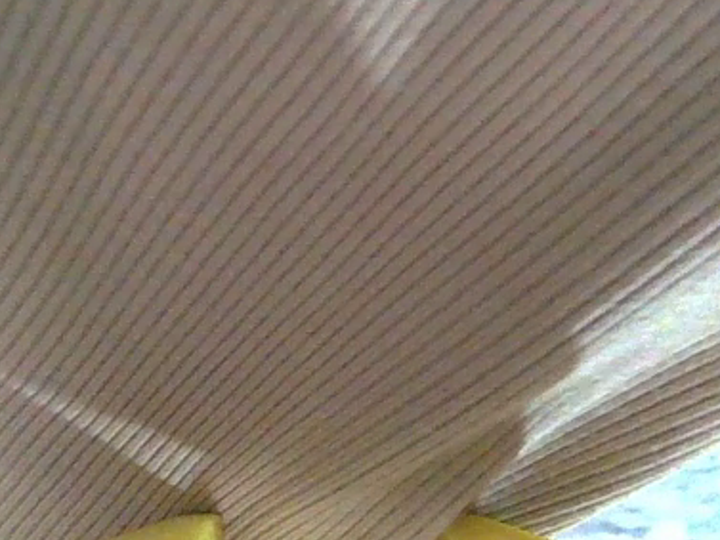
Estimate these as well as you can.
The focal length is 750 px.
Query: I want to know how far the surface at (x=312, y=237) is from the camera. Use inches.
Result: ~2.7 in
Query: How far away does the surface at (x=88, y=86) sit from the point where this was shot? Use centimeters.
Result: ~6.2 cm
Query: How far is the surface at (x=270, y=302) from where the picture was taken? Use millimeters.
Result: ~73 mm
